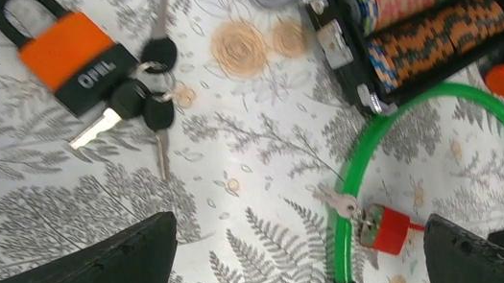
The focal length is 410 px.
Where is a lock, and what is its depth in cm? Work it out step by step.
Pixel: (72, 56)
Endpoints: (30, 68), (84, 14)
Size in the image = sqrt((84 - 30)**2 + (68 - 14)**2) = 76 px
True size ~ 4.1 cm
Distance from the camera = focal length * true size / size in the image = 410 * 4.1 / 76 = 22.1 cm
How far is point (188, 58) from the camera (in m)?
0.27
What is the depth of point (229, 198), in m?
0.28
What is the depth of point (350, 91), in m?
0.30
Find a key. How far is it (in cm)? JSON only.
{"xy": [126, 103], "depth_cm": 23.7}
